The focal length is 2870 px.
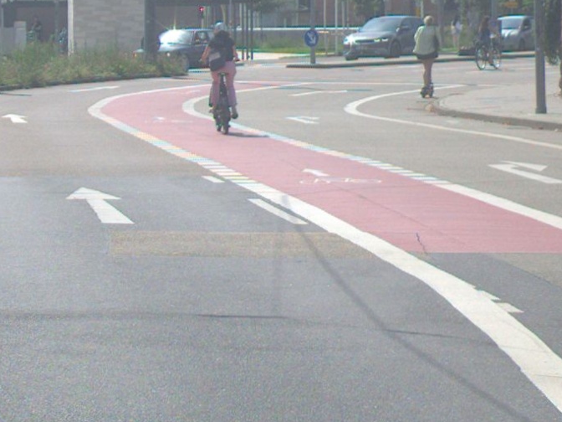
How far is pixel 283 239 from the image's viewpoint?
2000cm

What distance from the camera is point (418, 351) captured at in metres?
13.7

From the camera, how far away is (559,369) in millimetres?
13114

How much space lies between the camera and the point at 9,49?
67.4m

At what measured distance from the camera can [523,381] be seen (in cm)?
1265

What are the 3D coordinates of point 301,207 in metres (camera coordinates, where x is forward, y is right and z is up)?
(22.99, 0.16, 0.03)

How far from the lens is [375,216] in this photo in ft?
72.6

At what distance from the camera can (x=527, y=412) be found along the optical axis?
1167 centimetres

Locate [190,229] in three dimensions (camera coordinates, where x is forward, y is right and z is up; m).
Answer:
(20.58, -0.65, -0.13)

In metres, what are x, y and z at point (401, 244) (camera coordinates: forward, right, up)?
(19.51, 0.82, -0.22)

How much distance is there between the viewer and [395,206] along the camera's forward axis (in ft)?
75.7

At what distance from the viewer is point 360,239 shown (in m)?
20.0
